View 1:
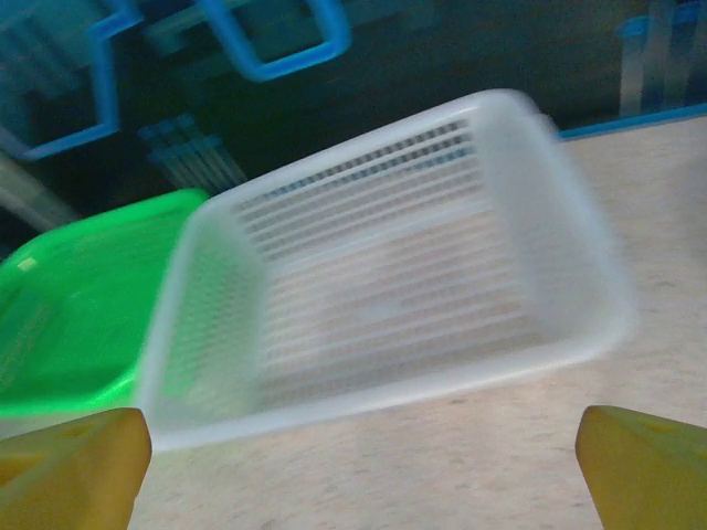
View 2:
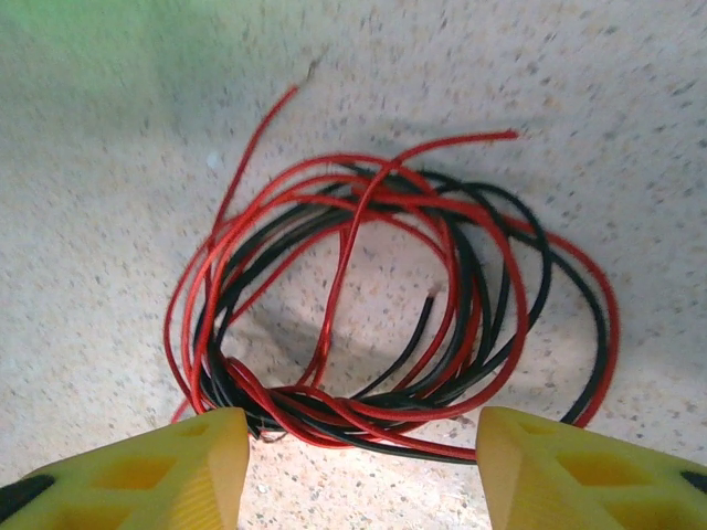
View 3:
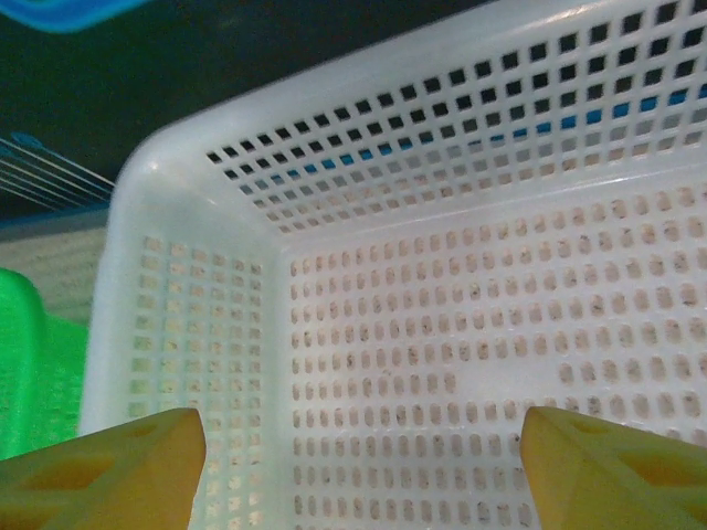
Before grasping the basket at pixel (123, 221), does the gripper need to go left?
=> Yes.
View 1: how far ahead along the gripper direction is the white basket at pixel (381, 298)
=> Approx. 29.5cm.
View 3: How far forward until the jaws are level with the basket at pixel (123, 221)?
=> Approx. 13.6cm.
